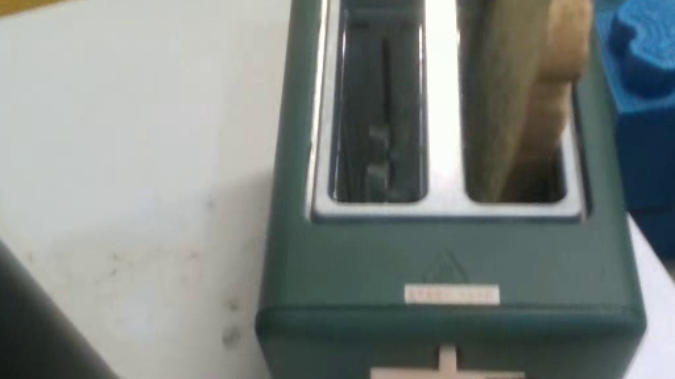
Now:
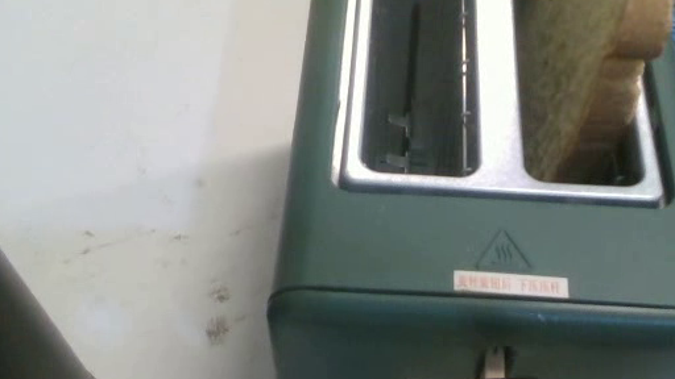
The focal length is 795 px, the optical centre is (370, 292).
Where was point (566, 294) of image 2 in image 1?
[497, 301]
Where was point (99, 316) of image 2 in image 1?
[127, 330]
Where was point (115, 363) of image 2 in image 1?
[143, 371]
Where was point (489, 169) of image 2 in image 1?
[436, 195]
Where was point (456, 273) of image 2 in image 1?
[407, 287]
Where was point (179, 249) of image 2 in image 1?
[194, 266]
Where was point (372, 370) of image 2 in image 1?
[347, 370]
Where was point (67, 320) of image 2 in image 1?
[100, 335]
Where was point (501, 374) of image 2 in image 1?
[452, 368]
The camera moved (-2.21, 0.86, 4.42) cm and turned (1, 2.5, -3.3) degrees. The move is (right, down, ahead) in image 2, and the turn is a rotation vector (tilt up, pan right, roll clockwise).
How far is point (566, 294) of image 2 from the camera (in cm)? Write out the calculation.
Match in image 1: (497, 301)
Lens distortion: small
Corrected for the turn = (497, 301) rotated by (-1, -2.5, 3.3) degrees = (461, 321)
Shift in x = 461 - 566 = -105 px
Pixels from centre = 461 - 370 = 91 px
Depth = (focal length * move right - pixels from centre * move ahead) / shift = (795 * (-2.21) - 91 * 4.42) / (-105) = (-1756.95 - 402.22) / (-105) = -2159.17 / (-105) = 20.6 cm
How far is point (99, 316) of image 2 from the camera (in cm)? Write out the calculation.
Match in image 1: (127, 330)
Lens distortion: small
Corrected for the turn = (127, 330) rotated by (-1, -2.5, 3.3) degrees = (86, 329)
Shift in x = 86 - 99 = -13 px
Pixels from centre = 86 - 370 = -284 px
Depth = (focal length * move right - pixels from centre * move ahead) / shift = (795 * (-2.21) - (-284) * 4.42) / (-13) = (-1756.95 - (-1255.28)) / (-13) = -501.67 / (-13) = 38.6 cm
